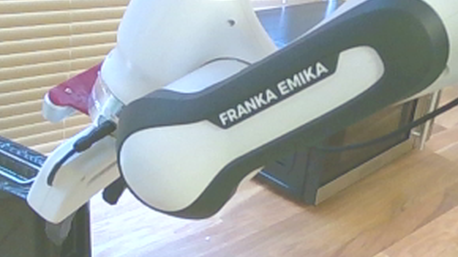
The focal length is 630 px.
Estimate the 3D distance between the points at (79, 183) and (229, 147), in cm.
19.9
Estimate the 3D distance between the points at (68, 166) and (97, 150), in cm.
3.0
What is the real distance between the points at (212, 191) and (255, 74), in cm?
9.1
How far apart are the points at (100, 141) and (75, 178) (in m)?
0.04
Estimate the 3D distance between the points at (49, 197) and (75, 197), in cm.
2.3
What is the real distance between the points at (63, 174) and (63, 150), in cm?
2.0
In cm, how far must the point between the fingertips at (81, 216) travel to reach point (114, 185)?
5.0
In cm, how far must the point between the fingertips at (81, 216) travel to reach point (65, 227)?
6.9
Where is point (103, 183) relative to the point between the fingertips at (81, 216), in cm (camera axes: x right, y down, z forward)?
5.4, -4.3, -9.5
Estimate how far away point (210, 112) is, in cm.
40.8
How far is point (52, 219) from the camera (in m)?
0.56
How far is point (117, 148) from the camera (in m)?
0.45
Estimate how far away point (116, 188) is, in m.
0.72
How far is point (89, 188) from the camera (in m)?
0.58
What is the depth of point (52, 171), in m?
0.52
